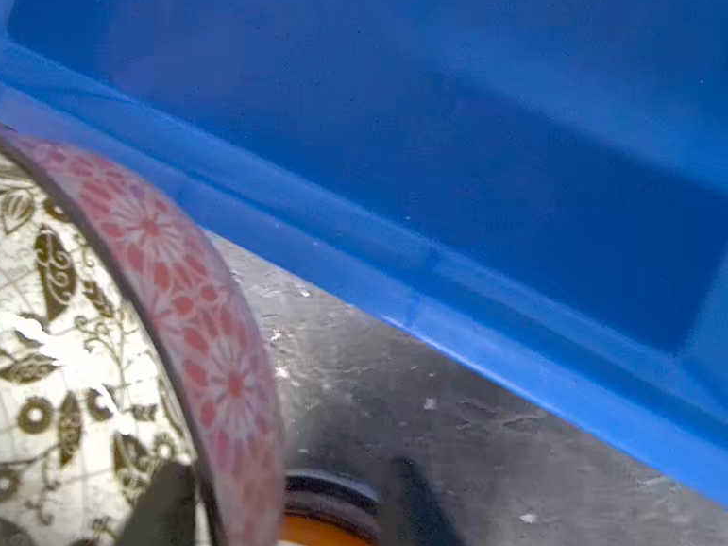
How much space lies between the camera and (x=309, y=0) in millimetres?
263

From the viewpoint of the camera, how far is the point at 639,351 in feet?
0.84

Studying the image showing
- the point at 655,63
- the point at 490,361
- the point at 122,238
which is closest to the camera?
the point at 122,238

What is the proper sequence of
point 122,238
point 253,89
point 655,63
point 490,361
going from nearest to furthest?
point 122,238
point 490,361
point 655,63
point 253,89

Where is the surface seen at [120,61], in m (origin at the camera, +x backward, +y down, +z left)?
(-0.282, -0.094, 0.117)

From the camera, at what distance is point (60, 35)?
0.938ft

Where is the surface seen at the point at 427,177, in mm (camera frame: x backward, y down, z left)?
(-264, -38, -25)

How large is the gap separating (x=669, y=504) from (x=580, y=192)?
0.11 m

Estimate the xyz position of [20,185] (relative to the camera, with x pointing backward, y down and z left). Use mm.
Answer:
(-133, -18, 76)

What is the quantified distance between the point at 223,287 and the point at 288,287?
0.18m

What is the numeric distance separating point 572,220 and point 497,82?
58mm

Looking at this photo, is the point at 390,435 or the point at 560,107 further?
the point at 390,435

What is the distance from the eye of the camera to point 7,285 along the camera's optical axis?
0.15 metres

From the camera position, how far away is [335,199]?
0.27m

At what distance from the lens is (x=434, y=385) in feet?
0.92

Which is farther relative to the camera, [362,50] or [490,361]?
[362,50]

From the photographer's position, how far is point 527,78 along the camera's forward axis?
252 mm

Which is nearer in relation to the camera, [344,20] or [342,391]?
[344,20]

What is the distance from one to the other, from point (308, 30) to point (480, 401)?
16.2 cm

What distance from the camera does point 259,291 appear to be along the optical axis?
0.29 m

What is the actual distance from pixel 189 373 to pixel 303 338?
196 mm

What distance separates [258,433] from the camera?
0.10 meters

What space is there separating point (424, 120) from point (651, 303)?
0.10 metres
